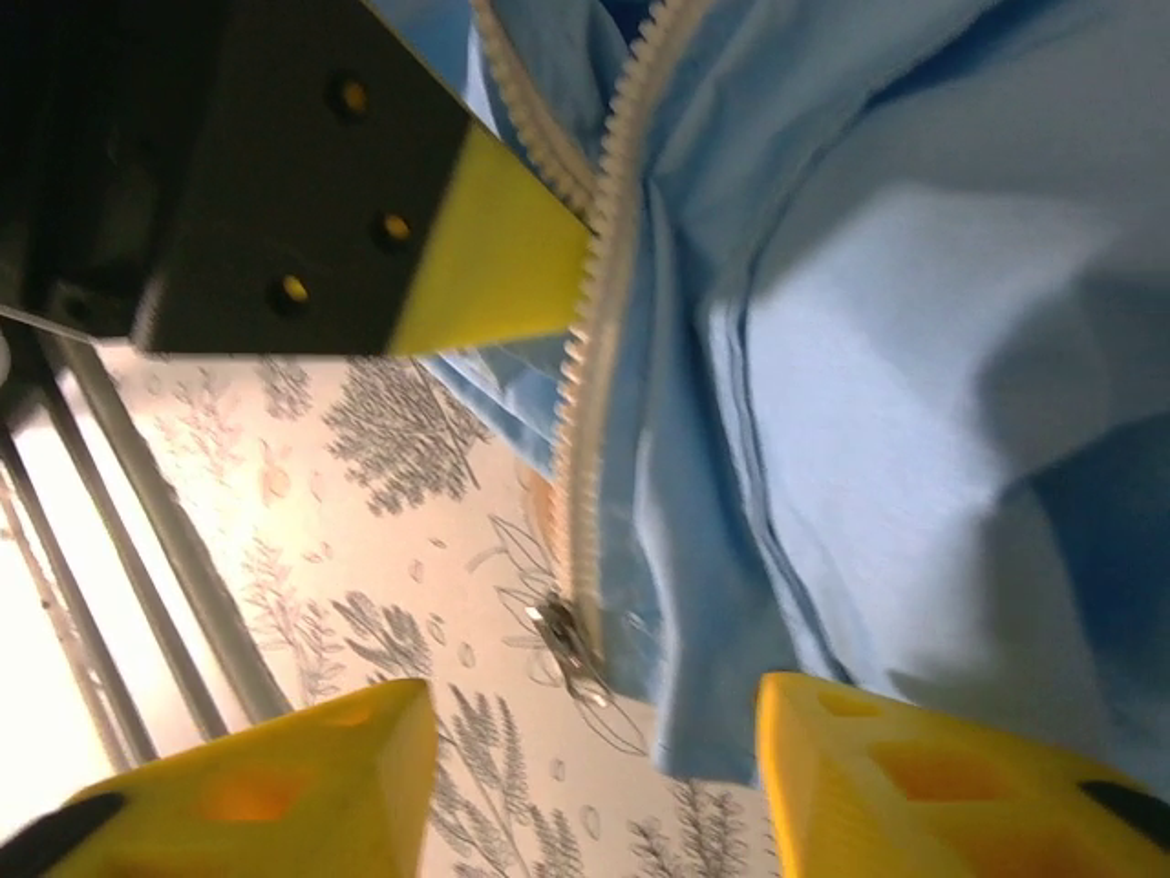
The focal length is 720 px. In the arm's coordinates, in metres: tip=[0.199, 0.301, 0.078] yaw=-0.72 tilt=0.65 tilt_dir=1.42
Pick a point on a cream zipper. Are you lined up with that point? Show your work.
Cream zipper: pixel (607, 214)
Where the gripper would land, going straight down: (678, 654)
Offset right in the picture ~ -0.002 m
Offset up in the picture ~ 0.072 m
Picture right, in the arm's axes = (cos(yaw), sin(yaw)) = (cos(-0.72), sin(-0.72)) = (0.752, -0.659)
Picture up, in the arm's axes = (-sin(yaw), cos(yaw)) = (0.659, 0.752)
Move = offset right * picture right + offset up * picture up = -0.002 * (0.752, -0.659) + 0.072 * (0.659, 0.752) = (0.046, 0.055) m
Goal = tip + move = (0.199, 0.301) + (0.046, 0.055) = (0.245, 0.356) m
Distance to move = sqrt(0.046**2 + 0.055**2) = 0.072 m
Lined up (within 0.02 m)? 0.072 >= 0.02, so no
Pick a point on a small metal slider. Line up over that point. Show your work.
Small metal slider: pixel (554, 621)
Where the gripper would land, going straight down: (678, 654)
Offset right in the picture ~ -0.035 m
Offset up in the picture ~ 0.002 m
Picture right, in the arm's axes = (cos(yaw), sin(yaw)) = (cos(-0.72), sin(-0.72)) = (0.752, -0.659)
Picture up, in the arm's axes = (-sin(yaw), cos(yaw)) = (0.659, 0.752)
Move = offset right * picture right + offset up * picture up = -0.035 * (0.752, -0.659) + 0.002 * (0.659, 0.752) = (-0.025, 0.025) m
Goal = tip + move = (0.199, 0.301) + (-0.025, 0.025) = (0.174, 0.326) m
Distance to move = sqrt((-0.025)**2 + 0.025**2) = 0.035 m
Lined up before moving (within 0.02 m)? 0.035 >= 0.02, so no
